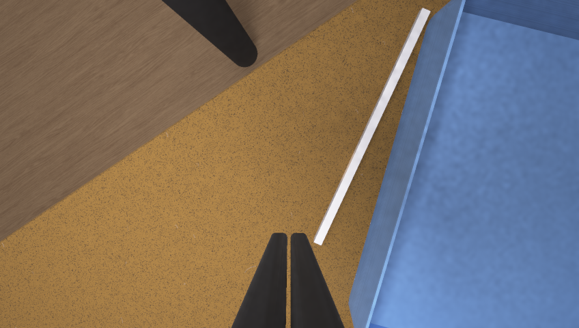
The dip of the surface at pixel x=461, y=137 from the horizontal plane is 0°.
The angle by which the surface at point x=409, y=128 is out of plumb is 0°.
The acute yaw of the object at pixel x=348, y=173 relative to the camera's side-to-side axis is 66°.
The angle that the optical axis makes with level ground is 83°.
